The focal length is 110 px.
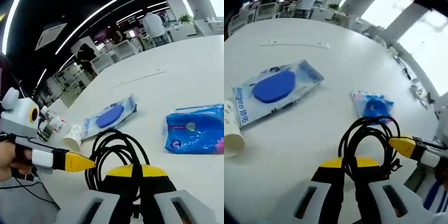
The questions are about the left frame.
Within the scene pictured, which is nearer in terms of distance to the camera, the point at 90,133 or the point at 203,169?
the point at 203,169

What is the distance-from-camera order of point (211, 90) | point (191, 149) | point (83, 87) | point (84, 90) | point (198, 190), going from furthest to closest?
1. point (83, 87)
2. point (84, 90)
3. point (211, 90)
4. point (191, 149)
5. point (198, 190)

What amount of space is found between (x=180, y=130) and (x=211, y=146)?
0.067m

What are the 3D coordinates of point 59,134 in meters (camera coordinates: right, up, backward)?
(-0.310, -0.125, -0.579)

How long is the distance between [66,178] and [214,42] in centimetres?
99.7

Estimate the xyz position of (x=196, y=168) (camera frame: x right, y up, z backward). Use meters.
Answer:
(0.125, -0.088, -0.118)

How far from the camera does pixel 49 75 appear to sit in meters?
5.062

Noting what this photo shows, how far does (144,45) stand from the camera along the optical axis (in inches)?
90.22

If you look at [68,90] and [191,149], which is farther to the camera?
[68,90]

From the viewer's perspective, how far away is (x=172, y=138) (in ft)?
0.578

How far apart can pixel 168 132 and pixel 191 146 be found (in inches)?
2.05

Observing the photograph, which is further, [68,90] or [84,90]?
[68,90]

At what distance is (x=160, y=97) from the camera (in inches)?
11.49

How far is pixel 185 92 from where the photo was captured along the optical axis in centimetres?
24.4

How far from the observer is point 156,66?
46.8cm

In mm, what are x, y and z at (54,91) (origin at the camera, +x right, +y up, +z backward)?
(-3120, 1103, -5348)

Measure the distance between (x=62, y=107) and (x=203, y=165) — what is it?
2.313 m

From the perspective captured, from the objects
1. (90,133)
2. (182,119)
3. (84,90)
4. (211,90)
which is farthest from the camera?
(84,90)

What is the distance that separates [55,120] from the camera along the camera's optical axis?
390mm

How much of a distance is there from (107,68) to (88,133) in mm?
950

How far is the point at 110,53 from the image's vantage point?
3.149 m

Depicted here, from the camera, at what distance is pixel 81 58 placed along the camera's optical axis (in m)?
3.168

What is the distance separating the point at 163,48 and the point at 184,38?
7.497 feet
